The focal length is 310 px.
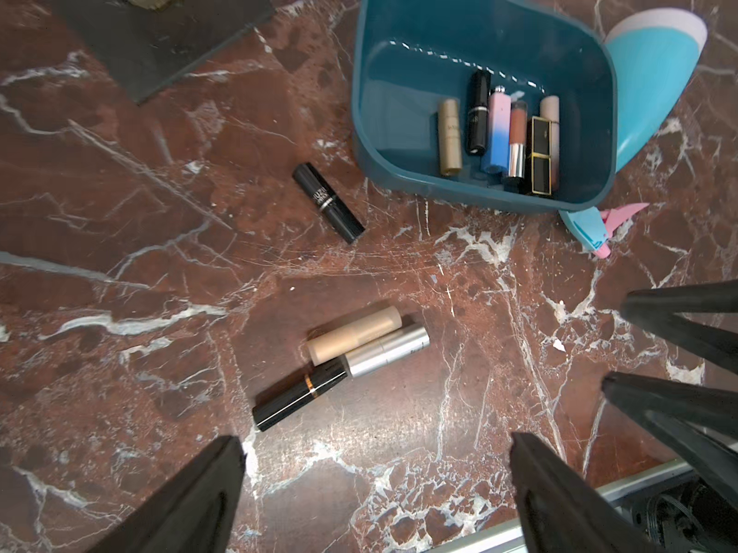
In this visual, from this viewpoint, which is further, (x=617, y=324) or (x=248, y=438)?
(x=617, y=324)

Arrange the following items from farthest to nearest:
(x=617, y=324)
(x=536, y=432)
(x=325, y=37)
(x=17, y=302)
(x=617, y=324), (x=536, y=432), (x=325, y=37), (x=17, y=302)

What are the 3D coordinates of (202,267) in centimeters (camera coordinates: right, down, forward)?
(-13.7, -0.7, 25.8)

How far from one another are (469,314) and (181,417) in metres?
0.266

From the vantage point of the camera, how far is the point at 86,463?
0.233 meters

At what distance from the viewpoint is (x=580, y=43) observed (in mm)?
287

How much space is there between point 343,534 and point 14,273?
0.320 m

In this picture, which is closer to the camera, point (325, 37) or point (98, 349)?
point (98, 349)

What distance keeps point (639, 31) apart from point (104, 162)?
0.483 meters

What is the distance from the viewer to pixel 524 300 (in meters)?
0.324

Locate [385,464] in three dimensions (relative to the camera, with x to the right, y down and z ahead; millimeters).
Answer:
(15, 160, 282)

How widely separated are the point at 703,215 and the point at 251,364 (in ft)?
1.855

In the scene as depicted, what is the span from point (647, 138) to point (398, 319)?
0.988 feet

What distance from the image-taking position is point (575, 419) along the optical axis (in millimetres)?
330

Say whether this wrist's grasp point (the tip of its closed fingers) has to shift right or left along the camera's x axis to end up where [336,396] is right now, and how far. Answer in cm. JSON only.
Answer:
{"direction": "left", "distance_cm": 3.1}

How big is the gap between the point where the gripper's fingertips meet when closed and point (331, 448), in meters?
0.202

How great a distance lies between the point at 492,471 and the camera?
30.5 centimetres

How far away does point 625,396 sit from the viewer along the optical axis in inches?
5.17

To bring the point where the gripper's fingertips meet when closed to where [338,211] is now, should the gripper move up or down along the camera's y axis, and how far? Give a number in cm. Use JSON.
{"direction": "up", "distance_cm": 10.3}

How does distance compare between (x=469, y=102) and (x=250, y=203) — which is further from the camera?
(x=469, y=102)

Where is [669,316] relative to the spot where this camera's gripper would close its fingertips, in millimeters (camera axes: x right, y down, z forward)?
(149, -31, 57)

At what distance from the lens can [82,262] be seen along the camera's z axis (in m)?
0.240

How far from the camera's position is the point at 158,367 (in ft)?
0.810

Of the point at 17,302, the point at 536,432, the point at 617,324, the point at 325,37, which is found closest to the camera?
the point at 17,302

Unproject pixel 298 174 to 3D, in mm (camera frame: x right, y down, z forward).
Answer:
(-60, -81, 264)

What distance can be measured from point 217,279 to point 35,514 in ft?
0.641

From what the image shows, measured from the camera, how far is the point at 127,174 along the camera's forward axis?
0.249 m
